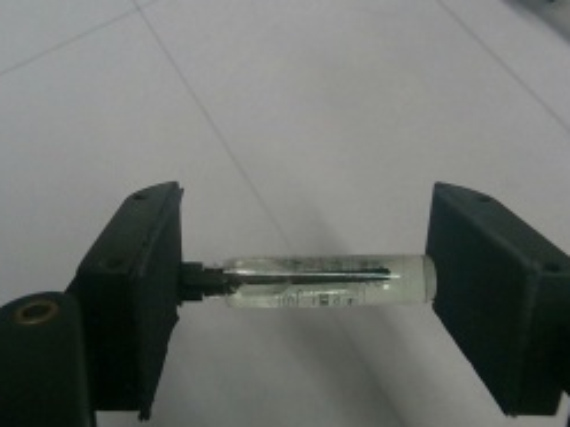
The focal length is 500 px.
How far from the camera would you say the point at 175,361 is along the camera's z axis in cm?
13.3

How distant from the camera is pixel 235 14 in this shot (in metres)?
0.178

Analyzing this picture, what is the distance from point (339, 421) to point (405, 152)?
0.261ft

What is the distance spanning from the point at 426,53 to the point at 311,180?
0.200 ft

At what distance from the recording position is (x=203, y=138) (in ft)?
0.521

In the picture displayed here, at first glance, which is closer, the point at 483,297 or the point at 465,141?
the point at 483,297

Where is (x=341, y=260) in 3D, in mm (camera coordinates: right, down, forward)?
(9, 8, 87)

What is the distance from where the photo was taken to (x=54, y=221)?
149 mm

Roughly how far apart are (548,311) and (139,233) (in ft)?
0.193

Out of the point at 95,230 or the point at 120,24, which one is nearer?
the point at 95,230

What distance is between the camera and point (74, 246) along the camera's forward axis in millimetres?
146

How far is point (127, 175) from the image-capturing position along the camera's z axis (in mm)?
154

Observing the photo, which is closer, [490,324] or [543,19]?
[490,324]

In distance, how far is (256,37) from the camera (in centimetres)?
17.4

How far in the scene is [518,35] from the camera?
0.170m

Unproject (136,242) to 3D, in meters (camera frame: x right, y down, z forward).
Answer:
(-0.022, 0.004, 0.073)

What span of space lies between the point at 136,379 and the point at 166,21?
0.478ft

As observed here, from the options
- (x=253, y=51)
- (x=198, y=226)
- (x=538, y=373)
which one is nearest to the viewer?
(x=538, y=373)

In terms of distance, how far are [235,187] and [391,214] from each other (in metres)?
0.047

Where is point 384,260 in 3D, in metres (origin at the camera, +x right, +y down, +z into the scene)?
(0.017, 0.008, 0.087)

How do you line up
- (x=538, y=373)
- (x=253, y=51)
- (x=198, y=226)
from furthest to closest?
(x=253, y=51)
(x=198, y=226)
(x=538, y=373)

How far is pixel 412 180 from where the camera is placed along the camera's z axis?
0.151 metres

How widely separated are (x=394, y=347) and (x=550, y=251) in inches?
2.70
